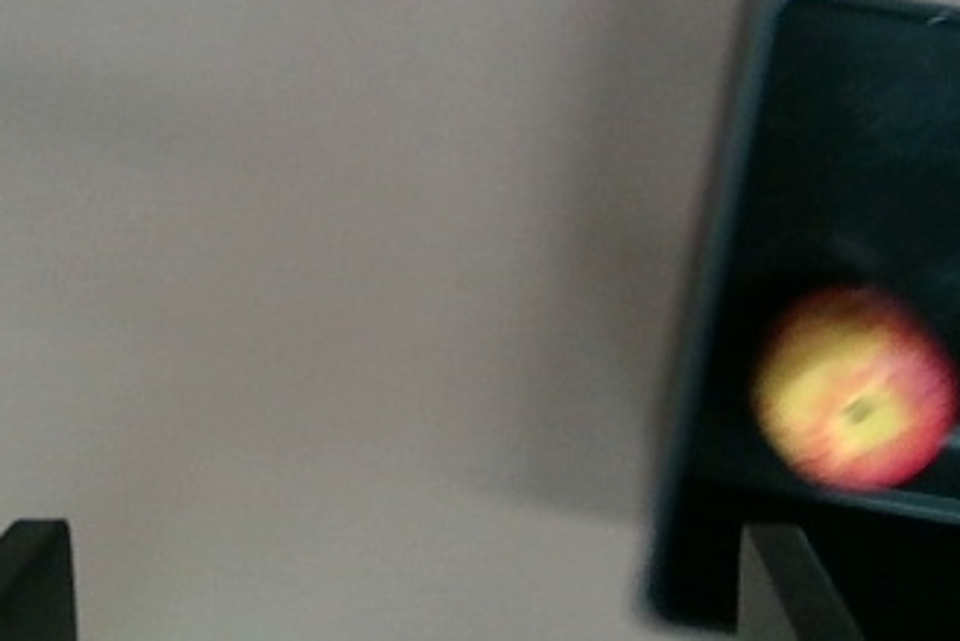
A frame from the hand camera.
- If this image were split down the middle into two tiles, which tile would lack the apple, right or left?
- Left.
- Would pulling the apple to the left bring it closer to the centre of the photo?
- Yes.
